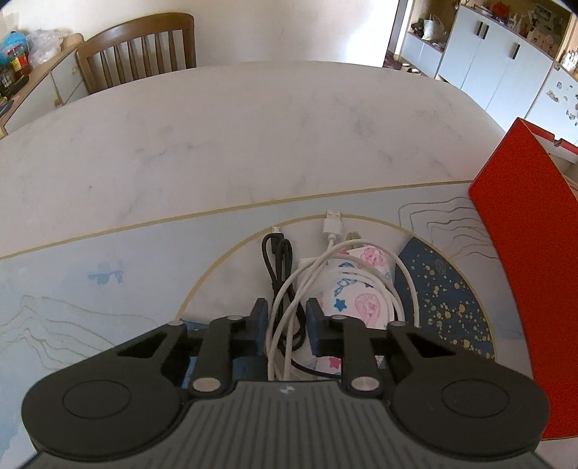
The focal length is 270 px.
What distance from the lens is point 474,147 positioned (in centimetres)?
29.9

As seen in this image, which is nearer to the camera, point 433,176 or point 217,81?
point 433,176

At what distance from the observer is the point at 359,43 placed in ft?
3.02

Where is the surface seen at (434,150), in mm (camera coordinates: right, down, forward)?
(179, -109, 279)

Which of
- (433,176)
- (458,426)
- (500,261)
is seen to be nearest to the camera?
(458,426)

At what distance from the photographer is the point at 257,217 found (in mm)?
211

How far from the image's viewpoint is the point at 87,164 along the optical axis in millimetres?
236

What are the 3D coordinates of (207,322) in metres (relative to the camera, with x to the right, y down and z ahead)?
(-0.052, 0.054, 0.166)

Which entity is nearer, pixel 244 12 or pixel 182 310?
pixel 182 310

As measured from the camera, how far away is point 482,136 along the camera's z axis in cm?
32.1

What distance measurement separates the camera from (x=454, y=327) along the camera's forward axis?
170 millimetres

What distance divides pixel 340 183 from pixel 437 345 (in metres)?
0.18

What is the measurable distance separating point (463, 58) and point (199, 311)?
256.1 cm

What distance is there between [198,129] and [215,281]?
178 mm

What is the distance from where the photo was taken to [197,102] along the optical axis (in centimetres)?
29.6

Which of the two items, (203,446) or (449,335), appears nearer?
(203,446)

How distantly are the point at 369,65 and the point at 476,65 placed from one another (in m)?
1.33

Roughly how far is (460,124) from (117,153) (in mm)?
468

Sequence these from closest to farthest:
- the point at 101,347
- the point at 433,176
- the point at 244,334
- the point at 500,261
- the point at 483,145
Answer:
the point at 244,334, the point at 101,347, the point at 500,261, the point at 433,176, the point at 483,145

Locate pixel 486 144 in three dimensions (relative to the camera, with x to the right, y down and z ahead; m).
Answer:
(0.308, -0.147, 0.311)

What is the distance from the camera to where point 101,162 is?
0.24m

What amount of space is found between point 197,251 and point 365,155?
0.614ft

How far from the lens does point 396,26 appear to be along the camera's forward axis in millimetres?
2030
